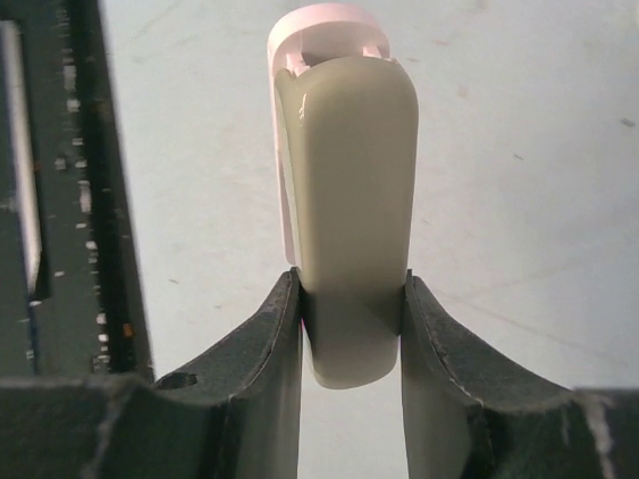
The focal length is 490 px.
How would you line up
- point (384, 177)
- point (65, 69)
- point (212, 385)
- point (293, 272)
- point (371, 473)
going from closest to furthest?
point (212, 385) < point (384, 177) < point (293, 272) < point (371, 473) < point (65, 69)

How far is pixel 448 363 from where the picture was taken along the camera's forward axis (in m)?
0.08

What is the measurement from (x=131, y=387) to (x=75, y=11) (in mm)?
451

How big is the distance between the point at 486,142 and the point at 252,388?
25.4 cm

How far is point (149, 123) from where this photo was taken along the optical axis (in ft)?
1.20

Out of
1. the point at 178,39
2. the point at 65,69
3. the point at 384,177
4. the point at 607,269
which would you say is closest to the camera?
the point at 384,177

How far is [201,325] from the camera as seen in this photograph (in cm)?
33.5

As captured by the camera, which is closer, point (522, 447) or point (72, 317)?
point (522, 447)

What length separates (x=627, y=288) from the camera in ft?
0.83

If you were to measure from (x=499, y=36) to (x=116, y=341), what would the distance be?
327 mm

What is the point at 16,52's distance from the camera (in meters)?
0.41

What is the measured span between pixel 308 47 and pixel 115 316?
304mm

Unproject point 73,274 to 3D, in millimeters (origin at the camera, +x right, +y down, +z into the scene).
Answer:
(-177, 25, 369)

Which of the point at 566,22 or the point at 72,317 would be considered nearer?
the point at 566,22

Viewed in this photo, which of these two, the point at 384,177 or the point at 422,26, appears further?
the point at 422,26

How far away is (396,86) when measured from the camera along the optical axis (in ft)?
0.32

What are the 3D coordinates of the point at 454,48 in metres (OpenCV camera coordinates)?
(0.085, -0.120, 0.297)

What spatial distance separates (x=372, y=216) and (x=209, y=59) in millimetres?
283

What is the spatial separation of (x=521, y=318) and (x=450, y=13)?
19.3 cm

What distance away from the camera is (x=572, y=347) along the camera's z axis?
0.852 ft

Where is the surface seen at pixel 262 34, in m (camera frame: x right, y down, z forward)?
(-0.039, -0.143, 0.342)

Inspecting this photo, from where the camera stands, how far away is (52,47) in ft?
1.31

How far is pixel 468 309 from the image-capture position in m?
0.28
